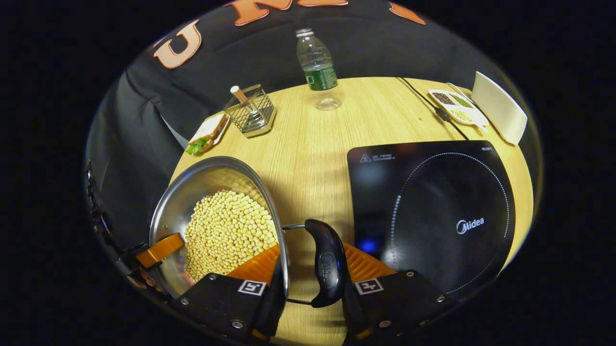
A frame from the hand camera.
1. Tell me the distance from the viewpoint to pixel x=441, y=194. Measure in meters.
0.118
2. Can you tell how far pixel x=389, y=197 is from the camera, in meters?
0.136
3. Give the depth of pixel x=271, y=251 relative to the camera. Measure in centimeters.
12.2
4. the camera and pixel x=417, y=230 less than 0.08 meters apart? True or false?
False.
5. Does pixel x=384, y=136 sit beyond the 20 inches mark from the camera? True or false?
False.
